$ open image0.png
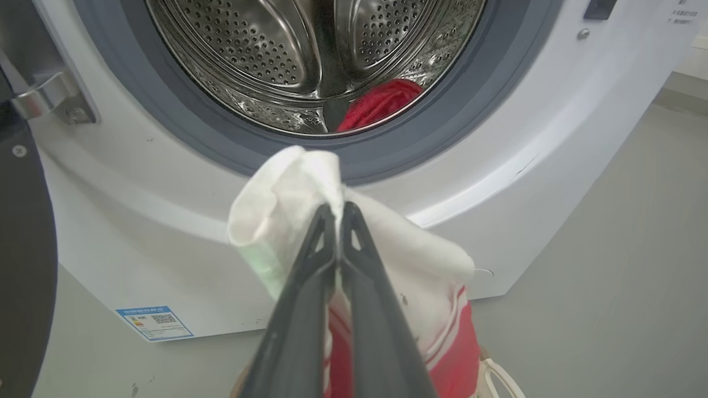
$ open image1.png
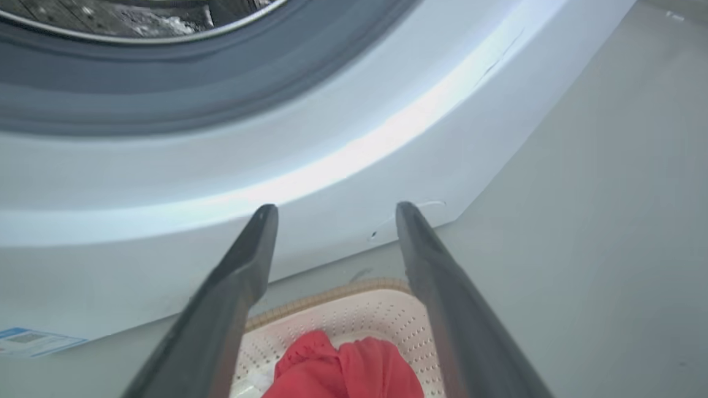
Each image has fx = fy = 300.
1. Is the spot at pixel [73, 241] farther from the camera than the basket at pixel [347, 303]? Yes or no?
No
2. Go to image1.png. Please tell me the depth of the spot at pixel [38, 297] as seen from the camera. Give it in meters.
Roughly 0.242 meters.
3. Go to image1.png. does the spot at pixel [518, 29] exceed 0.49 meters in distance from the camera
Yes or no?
No
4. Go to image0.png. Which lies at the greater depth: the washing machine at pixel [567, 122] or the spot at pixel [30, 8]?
Looks like the washing machine at pixel [567, 122].
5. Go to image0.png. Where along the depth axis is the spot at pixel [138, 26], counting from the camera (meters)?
About 0.204 meters from the camera.
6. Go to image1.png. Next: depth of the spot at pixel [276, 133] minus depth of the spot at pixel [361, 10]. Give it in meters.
Around 0.050 meters deeper.
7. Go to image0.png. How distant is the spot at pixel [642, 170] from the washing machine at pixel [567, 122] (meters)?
It's about 0.846 meters.
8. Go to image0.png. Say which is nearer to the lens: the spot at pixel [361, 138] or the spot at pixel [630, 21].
The spot at pixel [630, 21], it seems.
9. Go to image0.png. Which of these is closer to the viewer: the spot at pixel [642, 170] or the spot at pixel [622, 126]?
The spot at pixel [622, 126], I think.
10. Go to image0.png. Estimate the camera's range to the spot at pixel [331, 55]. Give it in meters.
About 0.597 meters.
